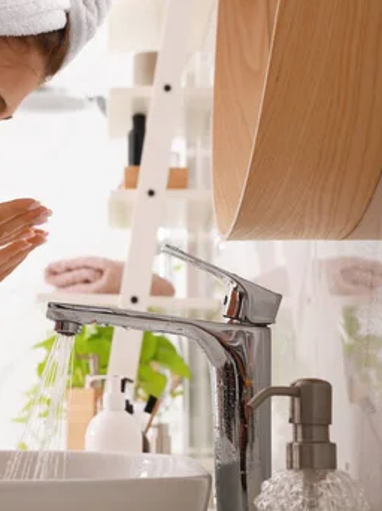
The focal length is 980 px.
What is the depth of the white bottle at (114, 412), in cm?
149.8
